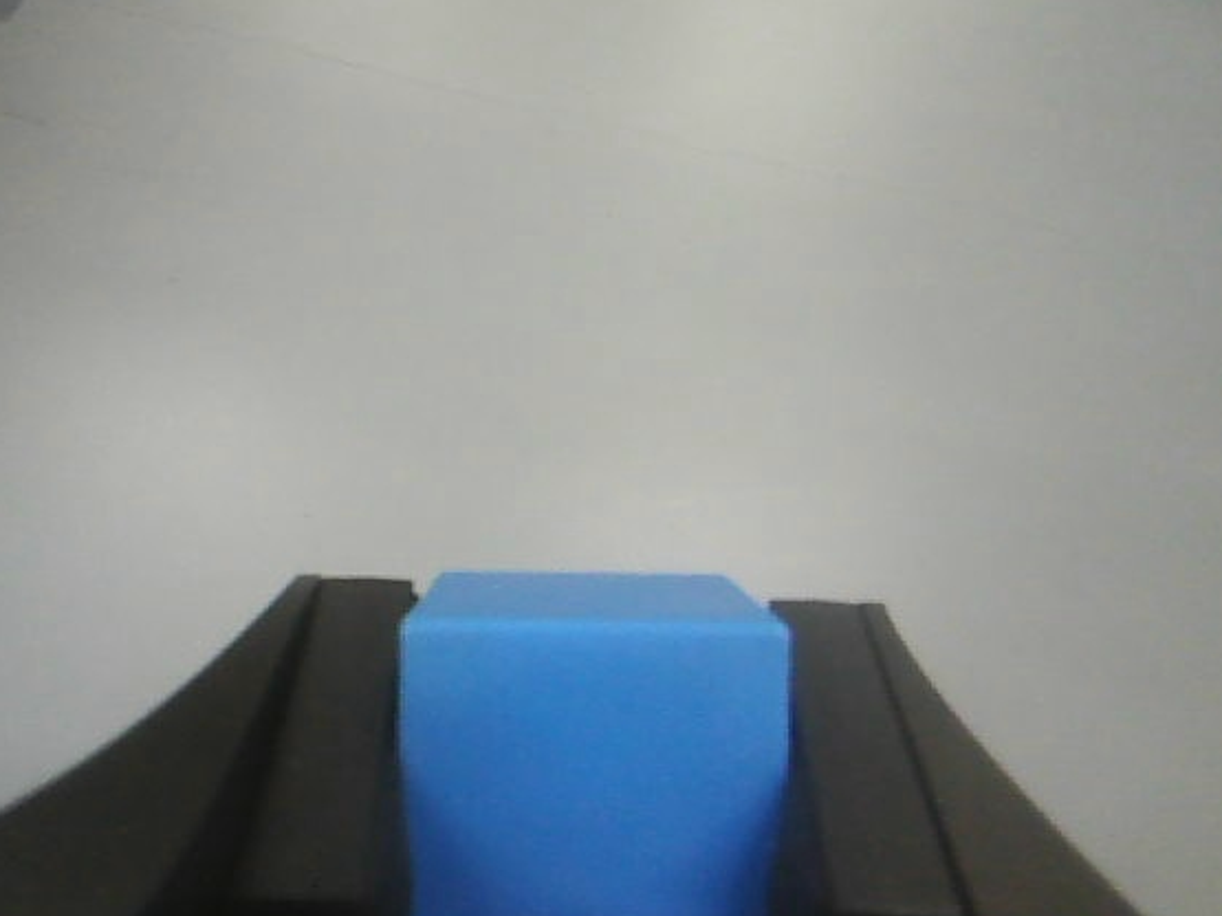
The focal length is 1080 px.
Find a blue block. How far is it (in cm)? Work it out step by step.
Location: (597, 804)
Endpoints: (403, 790), (782, 793)
Size in the image = sqrt((782 - 403)^2 + (793 - 790)^2) = 379 px
Real size: about 3.1 cm
Distance = focal length * real size / size in the image = 1080 * 3.1 / 379 = 8.8 cm
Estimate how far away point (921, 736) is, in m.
0.09
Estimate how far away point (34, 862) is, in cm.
6.7
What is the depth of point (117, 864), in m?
0.07
